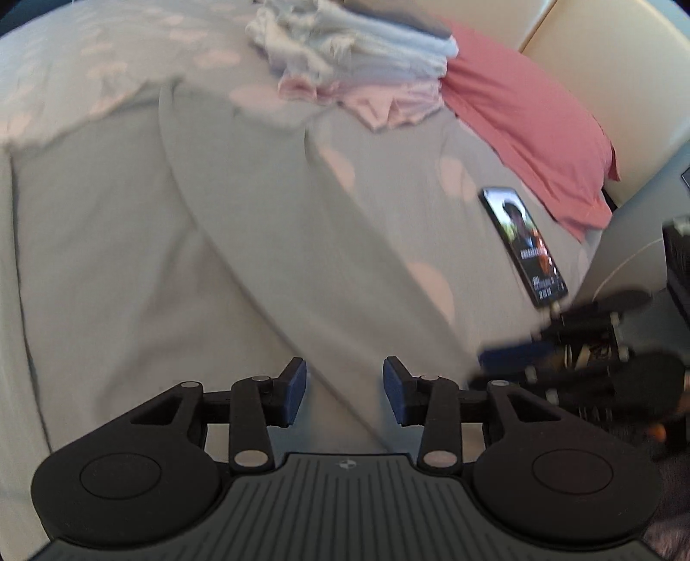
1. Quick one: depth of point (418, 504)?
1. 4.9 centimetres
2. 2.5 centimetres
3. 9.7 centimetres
1.
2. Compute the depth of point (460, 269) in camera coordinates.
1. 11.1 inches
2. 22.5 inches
1.
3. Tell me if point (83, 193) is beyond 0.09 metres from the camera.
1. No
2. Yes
2.
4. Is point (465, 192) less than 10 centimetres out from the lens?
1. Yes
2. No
2.
